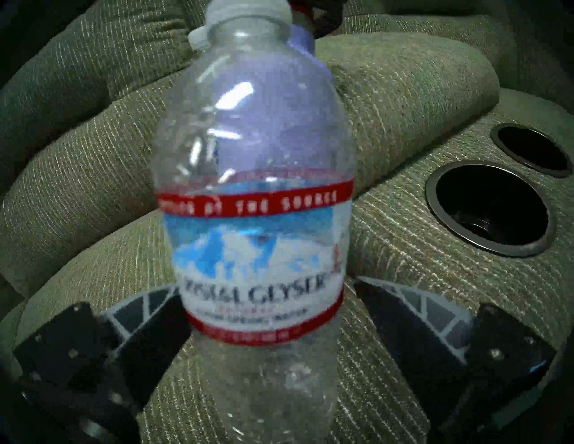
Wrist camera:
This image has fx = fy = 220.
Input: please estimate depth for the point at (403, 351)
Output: 74 mm
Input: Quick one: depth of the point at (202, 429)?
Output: 121 mm
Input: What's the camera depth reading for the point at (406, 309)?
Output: 74 mm
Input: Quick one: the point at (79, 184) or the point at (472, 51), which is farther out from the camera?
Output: the point at (79, 184)
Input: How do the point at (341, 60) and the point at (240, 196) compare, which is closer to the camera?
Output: the point at (240, 196)
